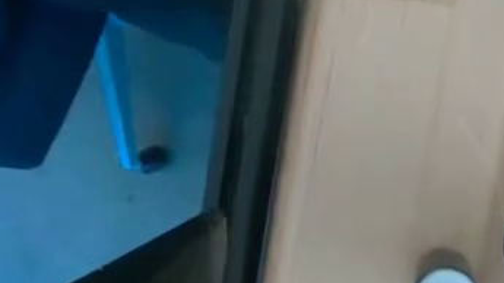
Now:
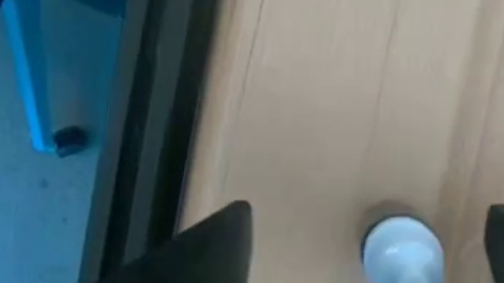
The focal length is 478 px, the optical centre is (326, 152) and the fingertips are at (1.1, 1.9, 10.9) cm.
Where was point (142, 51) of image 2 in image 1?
[234, 118]
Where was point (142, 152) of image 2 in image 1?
[236, 197]
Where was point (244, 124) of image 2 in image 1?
[316, 181]
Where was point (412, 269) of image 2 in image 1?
out of view
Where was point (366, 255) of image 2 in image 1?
out of view
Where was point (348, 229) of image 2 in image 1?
[403, 271]
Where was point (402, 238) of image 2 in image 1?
out of view
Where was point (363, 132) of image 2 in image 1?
[415, 187]
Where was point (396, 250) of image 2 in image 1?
out of view
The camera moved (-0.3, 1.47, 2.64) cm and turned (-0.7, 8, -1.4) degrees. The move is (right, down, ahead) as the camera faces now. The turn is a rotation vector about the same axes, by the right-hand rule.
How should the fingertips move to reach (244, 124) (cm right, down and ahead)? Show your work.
Same point in image 1: (316, 181)
Lens distortion: small
Corrected for the turn = (316, 181) rotated by (0.7, -8, 1.4) degrees = (248, 174)
Parallax in y = 174 − 124 = 50 px
Pixels from centre = 174 − 152 = 22 px
Depth = (focal length × move down − pixels from centre × move ahead) / parallax = (478 × 1.47 − 22 × 2.64) / 50 = (702.66 − 58.08) / 50 = 644.58 / 50 = 12.9 cm
Right of the camera = (x − centre x) × depth / focal length = (244 − 326) × 12.9 / 478 = -2.2 cm
Down from the camera = (y − centre y) × depth / focal length = (124 − 152) × 12.9 / 478 = -0.8 cm
From the fingertips = (right, down, depth) − fingertips = (-2.2, -0.8, 12.9) − (1.1, 1.9, 10.9) = (-3.3, -2.7, 2.0) cm
Is that point where the fingertips would close? no
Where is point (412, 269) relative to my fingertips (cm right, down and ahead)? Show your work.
Same point in image 1: out of view, so can't triangulate
Depth ≈ 10.5 cm
Right of the camera = (x − centre x) × depth / focal length = (412 − 326) × 10.5 / 478 = 1.9 cm
Down from the camera = (y − centre y) × depth / focal length = (269 − 152) × 10.5 / 478 = 2.6 cm
From the fingertips = (right, down, depth) − fingertips = (1.9, 2.6, 10.5) − (1.1, 1.9, 10.9) = (0.8, 0.7, -0.4) cm
Is that point where the fingertips would close? yes
